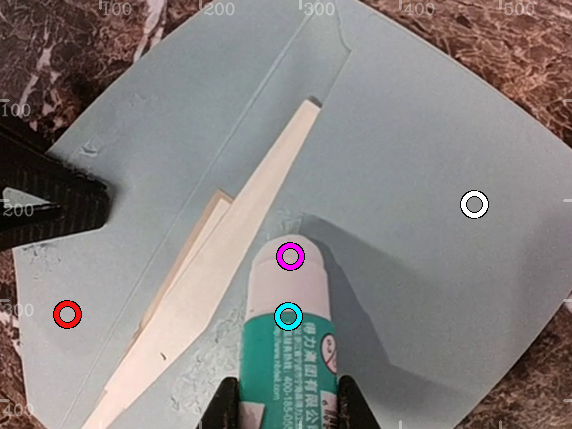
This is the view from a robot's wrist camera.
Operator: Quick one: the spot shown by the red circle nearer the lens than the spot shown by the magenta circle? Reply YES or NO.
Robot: NO
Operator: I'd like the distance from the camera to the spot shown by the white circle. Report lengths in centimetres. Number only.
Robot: 10.4
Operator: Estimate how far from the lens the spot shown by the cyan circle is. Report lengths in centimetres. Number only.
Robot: 9.0
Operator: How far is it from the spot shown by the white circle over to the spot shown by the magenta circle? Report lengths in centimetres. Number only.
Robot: 5.3
